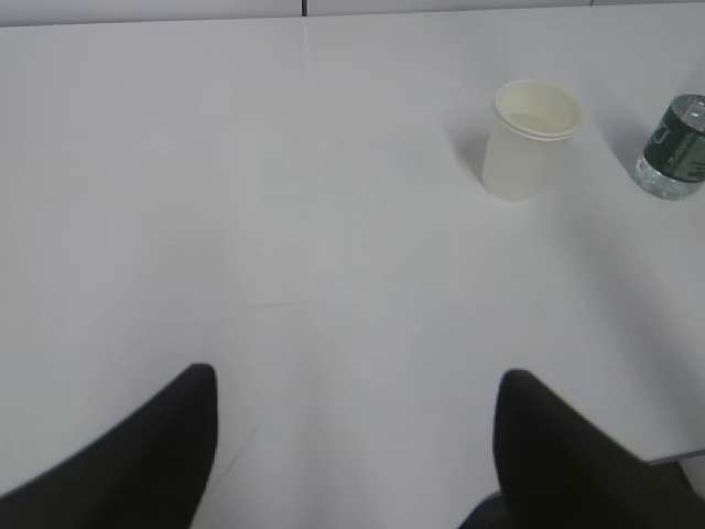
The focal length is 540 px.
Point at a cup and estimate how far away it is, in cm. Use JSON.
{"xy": [531, 139], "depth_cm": 42.6}
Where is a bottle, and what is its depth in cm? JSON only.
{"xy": [673, 154], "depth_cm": 47.1}
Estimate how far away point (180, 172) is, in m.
0.48
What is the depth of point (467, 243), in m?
0.45
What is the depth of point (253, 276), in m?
0.41
